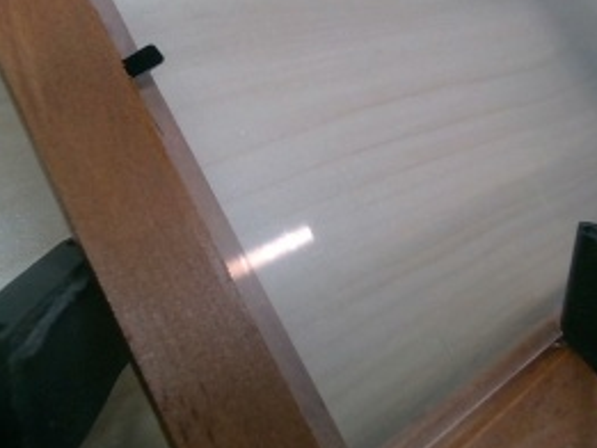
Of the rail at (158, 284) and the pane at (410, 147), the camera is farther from the pane.
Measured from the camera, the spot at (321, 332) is 0.129 m away.
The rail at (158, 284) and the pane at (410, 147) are 0.117 m apart.
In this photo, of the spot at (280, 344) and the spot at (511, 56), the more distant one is the spot at (511, 56).
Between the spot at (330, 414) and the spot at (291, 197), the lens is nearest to the spot at (330, 414).
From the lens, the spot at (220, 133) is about 0.139 m away.
